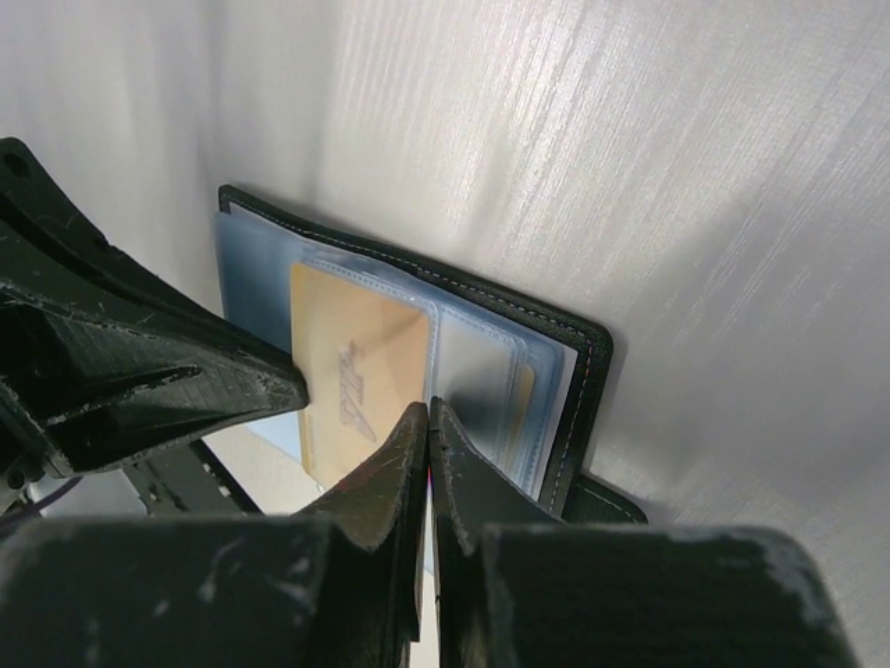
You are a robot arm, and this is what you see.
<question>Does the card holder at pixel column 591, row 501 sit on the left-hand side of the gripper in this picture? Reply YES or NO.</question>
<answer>NO</answer>
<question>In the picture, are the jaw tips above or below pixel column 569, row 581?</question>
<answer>above</answer>
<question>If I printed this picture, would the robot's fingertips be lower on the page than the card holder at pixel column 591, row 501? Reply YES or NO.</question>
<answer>NO</answer>
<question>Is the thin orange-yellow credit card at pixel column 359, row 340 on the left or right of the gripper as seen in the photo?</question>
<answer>left</answer>
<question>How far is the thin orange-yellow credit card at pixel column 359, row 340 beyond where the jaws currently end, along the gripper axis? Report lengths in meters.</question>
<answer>roughly 0.024 meters</answer>
